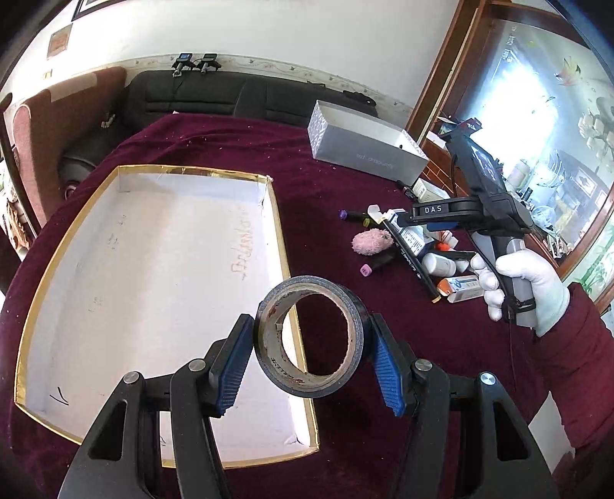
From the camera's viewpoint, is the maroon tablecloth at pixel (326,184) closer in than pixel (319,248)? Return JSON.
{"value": false}

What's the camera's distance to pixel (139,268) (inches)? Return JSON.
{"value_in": 7.6}

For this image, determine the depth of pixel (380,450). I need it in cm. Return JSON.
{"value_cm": 14.3}

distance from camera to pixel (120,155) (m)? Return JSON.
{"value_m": 0.308}

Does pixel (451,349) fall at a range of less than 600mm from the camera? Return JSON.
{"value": true}

